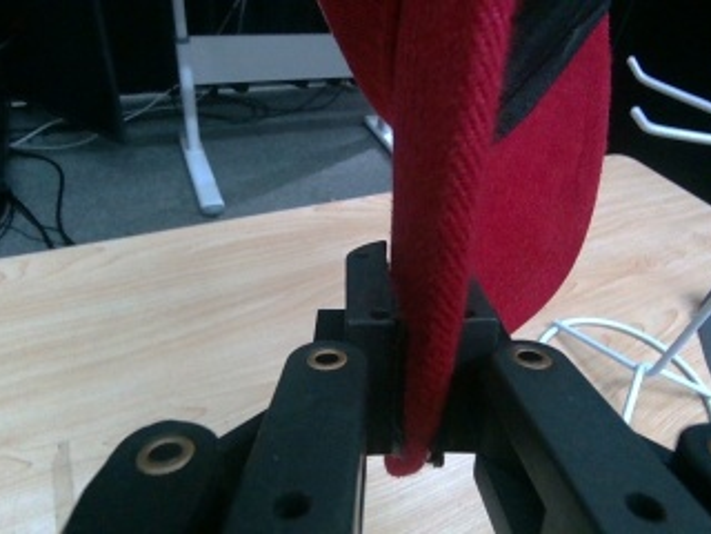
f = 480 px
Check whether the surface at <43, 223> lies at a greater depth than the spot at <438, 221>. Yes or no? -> yes
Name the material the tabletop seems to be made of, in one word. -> Wood
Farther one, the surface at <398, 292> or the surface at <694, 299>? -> surface at <694, 299>
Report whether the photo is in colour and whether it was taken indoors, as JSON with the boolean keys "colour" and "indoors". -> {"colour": true, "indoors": true}
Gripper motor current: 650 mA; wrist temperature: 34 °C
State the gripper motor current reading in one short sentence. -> The gripper motor current is 650 mA.
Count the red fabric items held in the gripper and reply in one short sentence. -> There is one red fabric item in the gripper.
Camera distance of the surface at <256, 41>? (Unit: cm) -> 153.2
